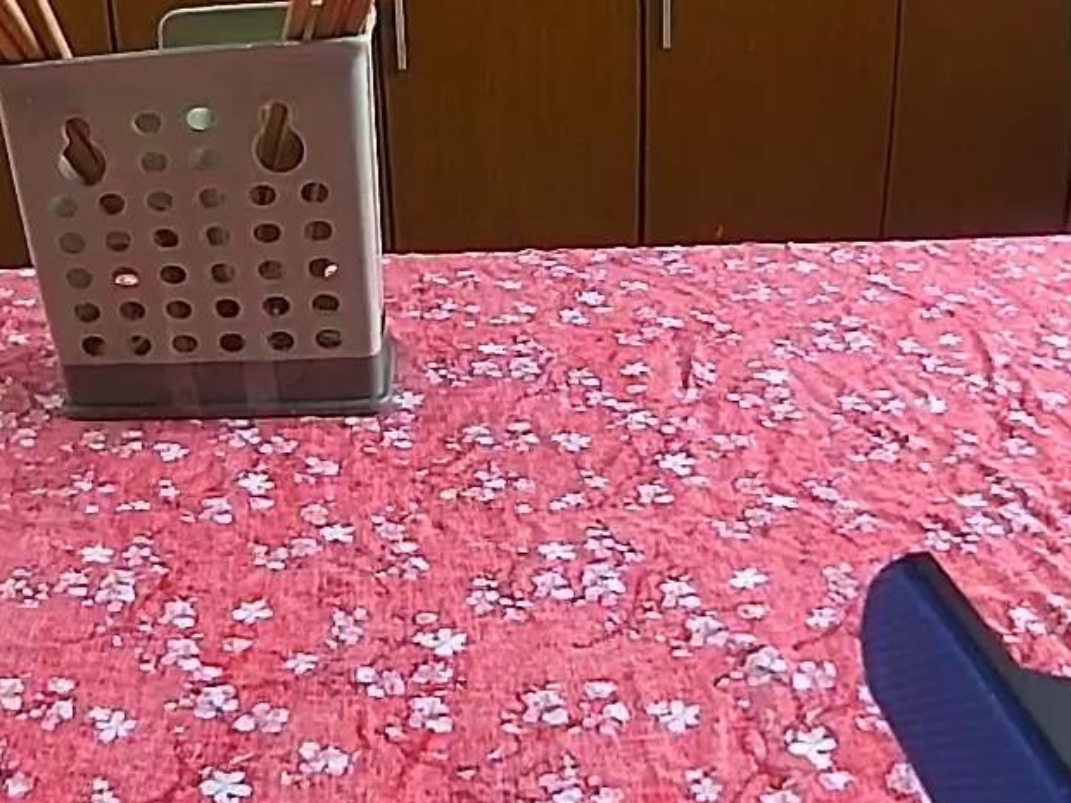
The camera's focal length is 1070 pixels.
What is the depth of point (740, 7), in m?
1.491
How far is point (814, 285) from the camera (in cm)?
48.3
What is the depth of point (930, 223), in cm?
164.8
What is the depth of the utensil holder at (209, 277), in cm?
41.3
